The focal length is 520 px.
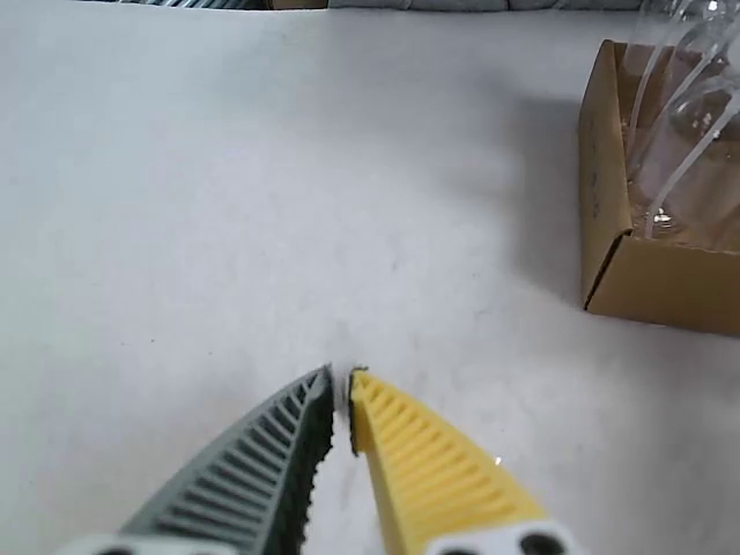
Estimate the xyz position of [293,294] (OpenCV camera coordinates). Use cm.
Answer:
(-4.2, 0.7, 28.0)

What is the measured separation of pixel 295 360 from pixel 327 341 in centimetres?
1.9

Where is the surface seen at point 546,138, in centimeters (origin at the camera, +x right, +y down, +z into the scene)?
(12.0, -9.8, 35.9)

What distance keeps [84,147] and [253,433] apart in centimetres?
32.9

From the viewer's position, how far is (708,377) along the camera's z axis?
245mm

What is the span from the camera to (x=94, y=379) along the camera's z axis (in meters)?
0.251

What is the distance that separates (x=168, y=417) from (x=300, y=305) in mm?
82

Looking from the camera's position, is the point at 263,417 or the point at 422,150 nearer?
the point at 263,417

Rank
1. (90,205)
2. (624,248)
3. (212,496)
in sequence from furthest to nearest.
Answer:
(90,205)
(624,248)
(212,496)

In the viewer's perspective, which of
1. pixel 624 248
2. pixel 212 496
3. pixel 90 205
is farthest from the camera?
pixel 90 205

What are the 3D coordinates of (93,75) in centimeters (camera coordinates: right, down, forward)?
(-21.8, -16.1, 41.1)

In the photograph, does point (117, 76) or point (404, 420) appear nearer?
point (404, 420)

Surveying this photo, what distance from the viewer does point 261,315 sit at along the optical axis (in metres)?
0.271

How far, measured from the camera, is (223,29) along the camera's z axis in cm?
44.6

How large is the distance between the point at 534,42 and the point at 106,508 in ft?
1.410

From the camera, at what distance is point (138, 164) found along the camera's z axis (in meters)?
0.348

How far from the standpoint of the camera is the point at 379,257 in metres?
0.295

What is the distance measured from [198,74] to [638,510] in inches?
15.84

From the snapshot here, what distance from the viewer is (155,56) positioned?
425 mm

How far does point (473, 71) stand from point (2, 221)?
0.340 m

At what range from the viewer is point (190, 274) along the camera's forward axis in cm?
29.1

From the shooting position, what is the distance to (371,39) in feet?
1.424
